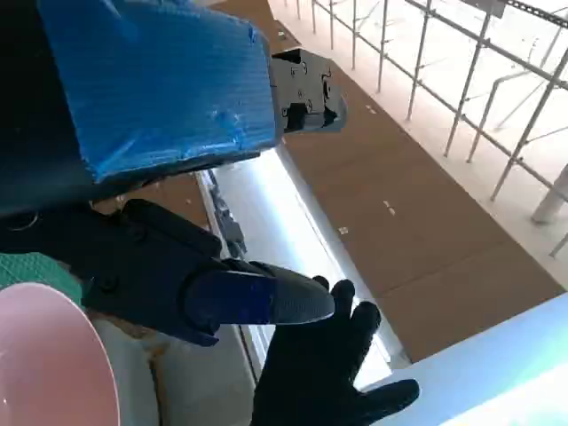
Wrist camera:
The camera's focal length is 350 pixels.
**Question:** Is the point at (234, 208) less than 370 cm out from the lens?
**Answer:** Yes

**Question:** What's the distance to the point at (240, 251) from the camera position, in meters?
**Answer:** 2.404 m

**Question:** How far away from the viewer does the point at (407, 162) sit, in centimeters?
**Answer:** 247.7 cm

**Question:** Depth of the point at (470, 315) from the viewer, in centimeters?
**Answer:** 174.2 cm

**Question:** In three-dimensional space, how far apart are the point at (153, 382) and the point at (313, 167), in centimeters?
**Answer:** 173.1 cm

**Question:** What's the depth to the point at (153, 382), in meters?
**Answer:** 1.458 m

